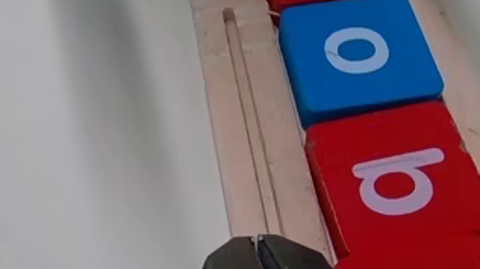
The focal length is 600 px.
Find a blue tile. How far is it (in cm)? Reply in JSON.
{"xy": [358, 56], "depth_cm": 13.0}
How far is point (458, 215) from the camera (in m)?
0.113
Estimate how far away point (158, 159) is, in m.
0.139
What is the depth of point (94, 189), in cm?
13.7
